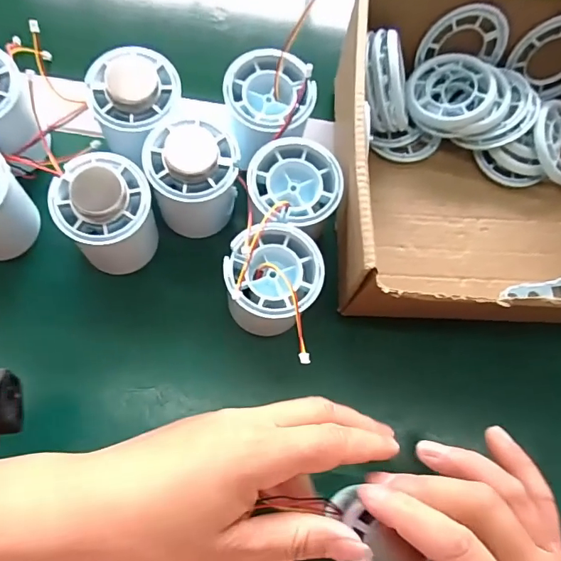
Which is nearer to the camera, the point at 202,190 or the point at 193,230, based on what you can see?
the point at 202,190

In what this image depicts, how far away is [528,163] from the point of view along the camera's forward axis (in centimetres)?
34.4

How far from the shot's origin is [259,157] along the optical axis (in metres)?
0.281

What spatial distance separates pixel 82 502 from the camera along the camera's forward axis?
0.545 ft

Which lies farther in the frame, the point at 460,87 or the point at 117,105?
the point at 460,87

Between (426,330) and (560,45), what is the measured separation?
0.213m

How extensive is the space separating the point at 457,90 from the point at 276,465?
30.4 centimetres

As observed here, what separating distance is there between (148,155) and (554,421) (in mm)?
441

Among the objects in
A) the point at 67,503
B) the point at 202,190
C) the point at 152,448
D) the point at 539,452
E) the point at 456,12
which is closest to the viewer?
the point at 67,503

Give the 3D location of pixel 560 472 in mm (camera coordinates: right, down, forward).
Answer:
(277, 194, 443)

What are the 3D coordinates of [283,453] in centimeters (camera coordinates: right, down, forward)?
(0.1, 7.4, 18.2)

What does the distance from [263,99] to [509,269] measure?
199 millimetres

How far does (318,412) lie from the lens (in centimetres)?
21.5

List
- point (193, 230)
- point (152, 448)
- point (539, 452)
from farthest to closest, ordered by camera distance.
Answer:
point (539, 452), point (193, 230), point (152, 448)

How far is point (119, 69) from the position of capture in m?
0.286

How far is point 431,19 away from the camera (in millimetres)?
337

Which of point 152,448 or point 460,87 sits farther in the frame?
point 460,87

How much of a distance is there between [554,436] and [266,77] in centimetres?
42.1

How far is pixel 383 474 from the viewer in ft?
0.705

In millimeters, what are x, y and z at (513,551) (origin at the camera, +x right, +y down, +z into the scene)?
(96, 113, 177)

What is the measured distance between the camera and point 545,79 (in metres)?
0.372

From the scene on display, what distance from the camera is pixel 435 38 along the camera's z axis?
34.4 cm

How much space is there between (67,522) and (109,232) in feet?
0.503
